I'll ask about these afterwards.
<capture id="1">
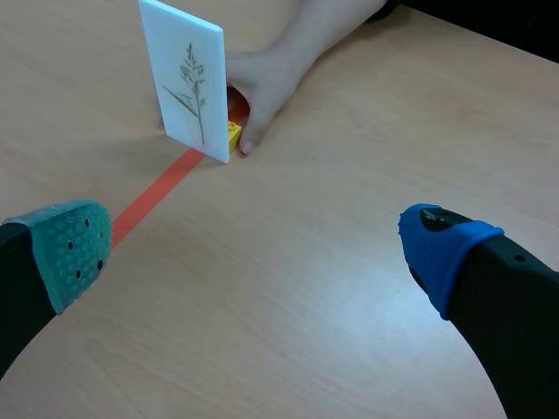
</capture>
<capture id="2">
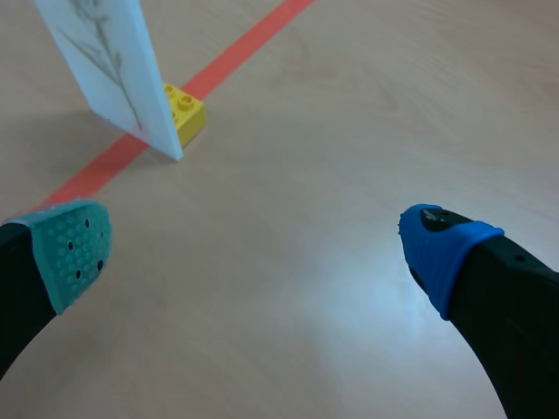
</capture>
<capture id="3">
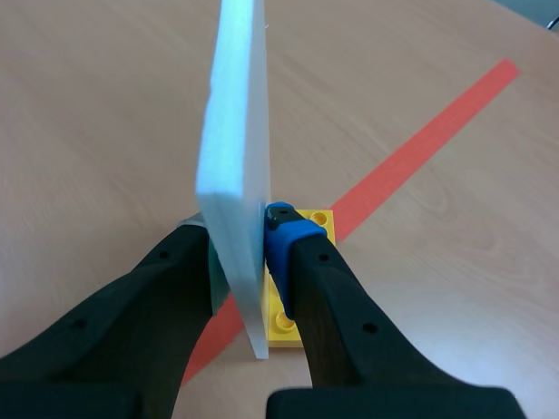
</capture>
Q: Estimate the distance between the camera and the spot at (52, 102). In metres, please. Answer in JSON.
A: {"result_m": 0.245}
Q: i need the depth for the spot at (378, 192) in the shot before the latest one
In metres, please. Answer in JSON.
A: {"result_m": 0.236}
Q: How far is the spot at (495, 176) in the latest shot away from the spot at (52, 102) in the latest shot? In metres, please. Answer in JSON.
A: {"result_m": 0.318}
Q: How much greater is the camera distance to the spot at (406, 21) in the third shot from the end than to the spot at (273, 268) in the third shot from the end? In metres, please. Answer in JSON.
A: {"result_m": 0.211}
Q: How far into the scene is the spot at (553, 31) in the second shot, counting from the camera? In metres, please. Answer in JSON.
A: {"result_m": 0.314}
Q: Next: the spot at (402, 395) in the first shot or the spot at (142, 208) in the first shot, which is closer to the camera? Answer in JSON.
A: {"result": "spot at (402, 395) in the first shot"}
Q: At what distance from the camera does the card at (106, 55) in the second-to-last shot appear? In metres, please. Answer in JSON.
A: {"result_m": 0.183}
